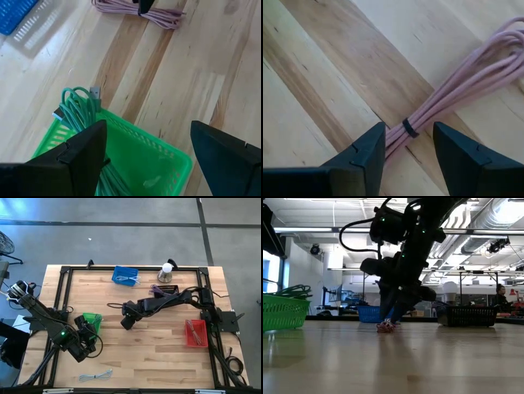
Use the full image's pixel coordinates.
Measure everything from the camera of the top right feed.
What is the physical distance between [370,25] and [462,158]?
112mm

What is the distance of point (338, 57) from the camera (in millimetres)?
141

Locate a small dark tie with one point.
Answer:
(407, 129)

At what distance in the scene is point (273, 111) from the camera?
155 mm

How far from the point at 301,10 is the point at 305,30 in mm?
17

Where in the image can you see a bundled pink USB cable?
(468, 76)

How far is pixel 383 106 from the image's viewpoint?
133mm

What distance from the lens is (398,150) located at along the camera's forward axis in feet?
0.426

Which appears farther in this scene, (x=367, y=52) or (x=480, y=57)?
(x=367, y=52)

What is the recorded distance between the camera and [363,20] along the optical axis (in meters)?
0.136

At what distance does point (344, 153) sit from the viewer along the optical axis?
6.6cm

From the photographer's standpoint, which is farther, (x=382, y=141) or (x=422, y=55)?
(x=422, y=55)

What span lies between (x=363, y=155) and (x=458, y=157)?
0.128ft

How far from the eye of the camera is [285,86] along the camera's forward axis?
152mm

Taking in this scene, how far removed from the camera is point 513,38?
0.110 m

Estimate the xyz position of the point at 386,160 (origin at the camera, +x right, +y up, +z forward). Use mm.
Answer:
(-5, -47, 131)

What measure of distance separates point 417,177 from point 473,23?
11.5 cm

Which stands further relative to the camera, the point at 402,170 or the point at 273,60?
the point at 273,60

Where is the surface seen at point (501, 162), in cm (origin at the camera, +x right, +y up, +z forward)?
(3.7, -2.2, 5.9)
